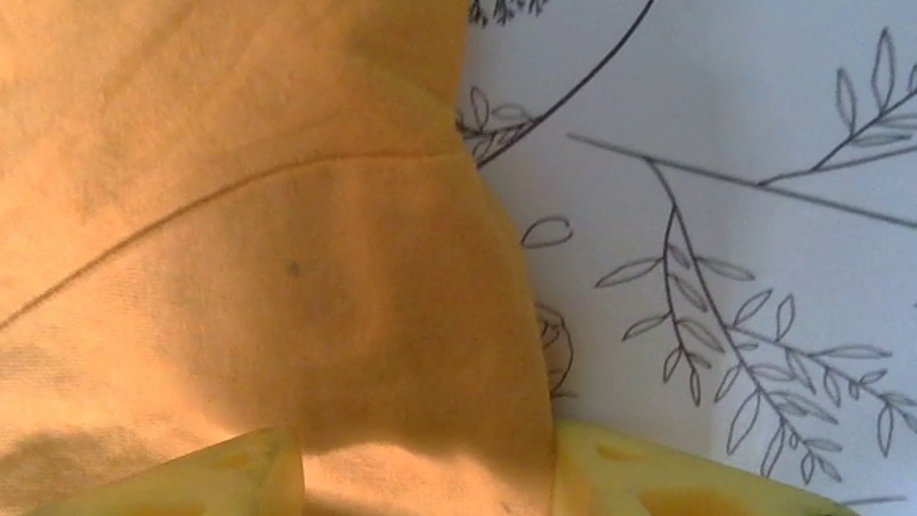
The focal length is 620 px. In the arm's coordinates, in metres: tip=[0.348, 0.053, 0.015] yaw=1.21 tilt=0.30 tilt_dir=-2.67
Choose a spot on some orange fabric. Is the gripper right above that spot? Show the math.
Orange fabric: pixel (378, 313)
Spot straight below the gripper: (421, 453)
Error right in the image ≈ -0.006 m
Error up in the image ≈ 0.022 m
Image right, in the arm's axes = (cos(yaw), sin(yaw)) = (cos(1.21), sin(1.21)) = (0.353, 0.936)
Image up, in the arm's axes = (-sin(yaw), cos(yaw)) = (-0.936, 0.353)
Move = error right × image right + error up × image up = -0.006 × (0.353, 0.936) + 0.022 × (-0.936, 0.353) = (-0.023, 0.002) m
Target = tip + move = (0.348, 0.053) + (-0.023, 0.002) = (0.325, 0.055) m
Length of the move = √((-0.023)² + 0.002²) = 0.023 m
Lined up (within 0.02 m)? 0.023 ≥ 0.02, so no
